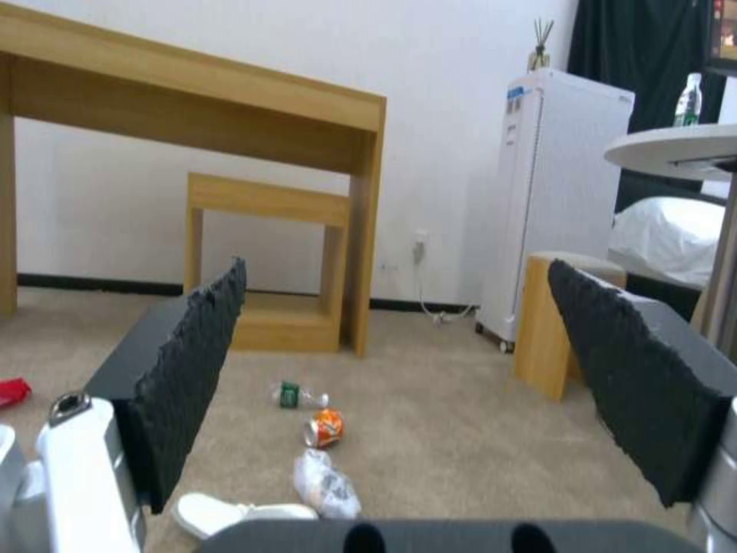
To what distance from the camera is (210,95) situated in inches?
49.49

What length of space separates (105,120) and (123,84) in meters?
0.159

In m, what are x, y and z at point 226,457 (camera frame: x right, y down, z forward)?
(-0.338, 0.320, 0.861)

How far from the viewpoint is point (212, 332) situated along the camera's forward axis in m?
0.093

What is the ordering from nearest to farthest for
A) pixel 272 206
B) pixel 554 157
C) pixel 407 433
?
pixel 407 433 < pixel 272 206 < pixel 554 157

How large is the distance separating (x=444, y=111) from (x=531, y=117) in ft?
1.918

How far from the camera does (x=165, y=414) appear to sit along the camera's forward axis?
0.074 m

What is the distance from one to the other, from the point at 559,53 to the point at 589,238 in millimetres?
1090

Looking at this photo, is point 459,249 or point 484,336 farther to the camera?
point 459,249

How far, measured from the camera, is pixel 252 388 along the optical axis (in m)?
1.159

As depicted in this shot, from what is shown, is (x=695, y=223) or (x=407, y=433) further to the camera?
(x=695, y=223)

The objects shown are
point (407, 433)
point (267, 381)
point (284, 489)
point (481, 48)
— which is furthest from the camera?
point (481, 48)

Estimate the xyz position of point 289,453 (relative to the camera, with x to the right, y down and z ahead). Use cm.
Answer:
(-20.3, 33.1, 91.1)

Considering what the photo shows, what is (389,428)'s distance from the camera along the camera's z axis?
1.079 meters

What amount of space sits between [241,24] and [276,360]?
1.297 meters

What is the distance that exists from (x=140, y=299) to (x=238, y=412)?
1050 mm

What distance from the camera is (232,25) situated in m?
1.821

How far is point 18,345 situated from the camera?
118.4 cm

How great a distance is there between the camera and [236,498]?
755mm

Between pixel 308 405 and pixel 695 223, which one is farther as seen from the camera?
pixel 695 223

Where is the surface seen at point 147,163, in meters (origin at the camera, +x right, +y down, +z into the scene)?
(-1.085, -0.405, 1.778)

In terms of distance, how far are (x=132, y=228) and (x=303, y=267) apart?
2.755 ft

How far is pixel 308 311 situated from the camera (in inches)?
63.62
